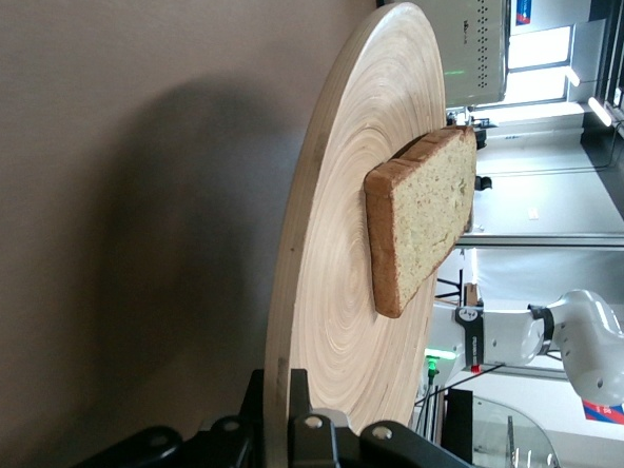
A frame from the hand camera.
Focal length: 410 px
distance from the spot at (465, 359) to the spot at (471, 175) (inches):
24.7
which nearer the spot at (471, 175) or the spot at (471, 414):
spot at (471, 175)
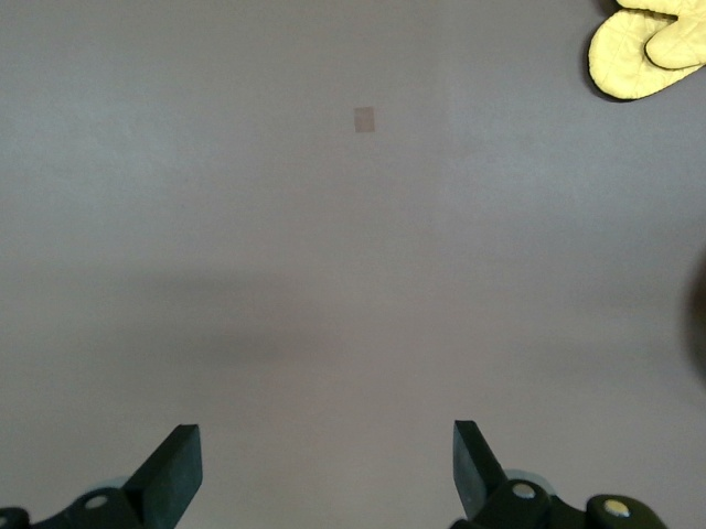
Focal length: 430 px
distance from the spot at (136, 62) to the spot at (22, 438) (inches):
20.9
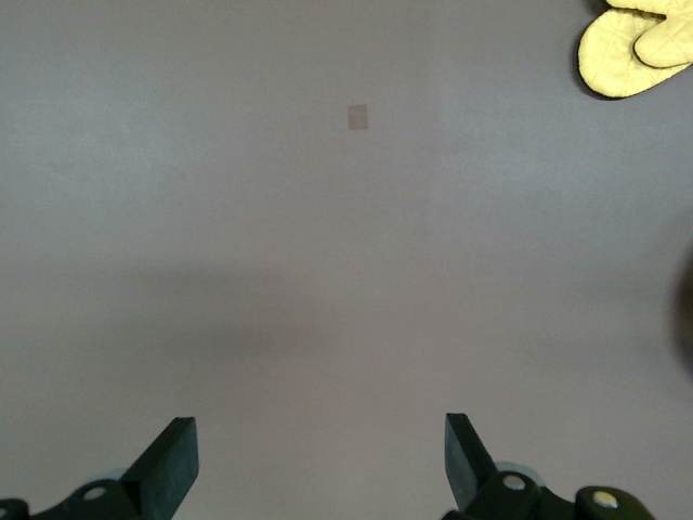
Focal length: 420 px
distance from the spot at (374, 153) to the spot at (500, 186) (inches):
6.4
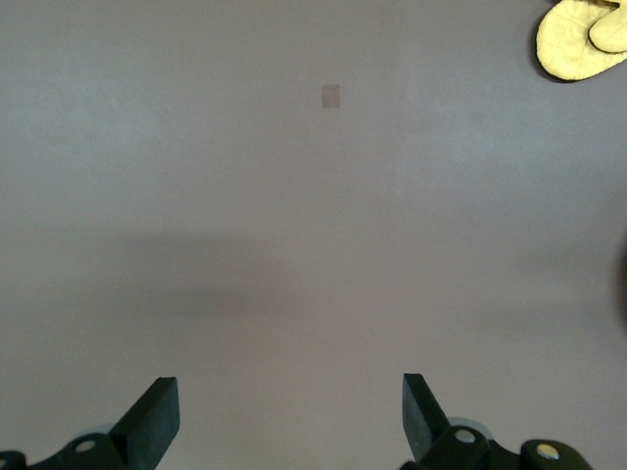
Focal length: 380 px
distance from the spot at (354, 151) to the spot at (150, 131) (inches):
11.0
